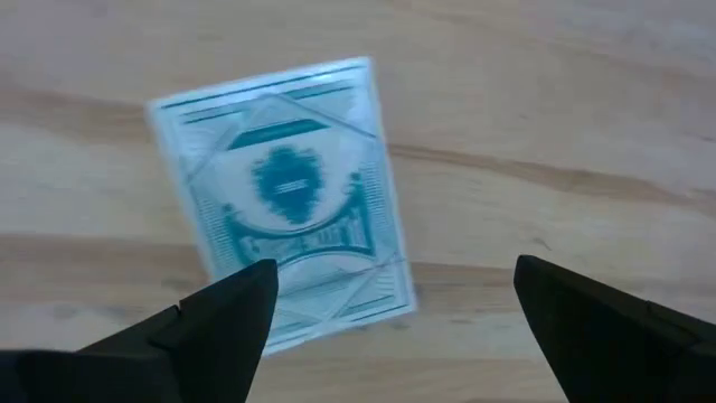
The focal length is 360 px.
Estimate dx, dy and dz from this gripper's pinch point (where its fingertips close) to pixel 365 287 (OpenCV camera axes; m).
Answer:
(-0.009, 0.010, 0.018)

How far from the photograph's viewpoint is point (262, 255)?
0.384 ft

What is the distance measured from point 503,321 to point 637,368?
0.107 metres

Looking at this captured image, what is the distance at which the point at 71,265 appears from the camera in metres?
0.125

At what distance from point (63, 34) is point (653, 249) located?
0.824 ft

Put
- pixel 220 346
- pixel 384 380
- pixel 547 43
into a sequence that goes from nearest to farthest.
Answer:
pixel 220 346 < pixel 547 43 < pixel 384 380

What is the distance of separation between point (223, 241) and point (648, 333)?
0.107m

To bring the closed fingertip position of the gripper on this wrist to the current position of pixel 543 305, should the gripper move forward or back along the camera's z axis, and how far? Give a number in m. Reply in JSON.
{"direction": "back", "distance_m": 0.018}

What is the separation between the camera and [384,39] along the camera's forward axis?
12.6 centimetres

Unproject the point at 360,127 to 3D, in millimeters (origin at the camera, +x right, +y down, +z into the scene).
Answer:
(0, -24, 114)

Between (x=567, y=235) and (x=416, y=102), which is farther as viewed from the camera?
(x=567, y=235)

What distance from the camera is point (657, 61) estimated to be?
0.149 metres

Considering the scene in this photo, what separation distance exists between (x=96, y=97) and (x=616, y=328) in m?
0.152

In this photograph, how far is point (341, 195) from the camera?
0.118 metres

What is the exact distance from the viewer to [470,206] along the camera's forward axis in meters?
0.149

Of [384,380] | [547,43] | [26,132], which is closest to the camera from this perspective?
[26,132]

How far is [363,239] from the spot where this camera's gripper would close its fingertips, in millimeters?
18

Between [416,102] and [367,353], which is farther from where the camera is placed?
[367,353]

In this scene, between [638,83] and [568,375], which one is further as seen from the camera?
[638,83]

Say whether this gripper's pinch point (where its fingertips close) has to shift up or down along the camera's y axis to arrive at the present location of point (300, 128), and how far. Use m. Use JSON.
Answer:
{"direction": "up", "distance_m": 0.042}

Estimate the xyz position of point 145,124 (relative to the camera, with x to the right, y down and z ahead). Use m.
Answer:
(-0.071, -0.027, 0.119)

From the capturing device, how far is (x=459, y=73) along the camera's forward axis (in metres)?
0.134

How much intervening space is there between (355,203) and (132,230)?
79 mm

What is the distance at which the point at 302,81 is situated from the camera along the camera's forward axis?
0.107 meters

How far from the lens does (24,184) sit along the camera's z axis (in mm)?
116

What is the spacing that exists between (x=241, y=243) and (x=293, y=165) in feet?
0.099

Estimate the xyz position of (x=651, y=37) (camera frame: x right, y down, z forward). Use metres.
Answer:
(0.118, -0.068, 0.146)
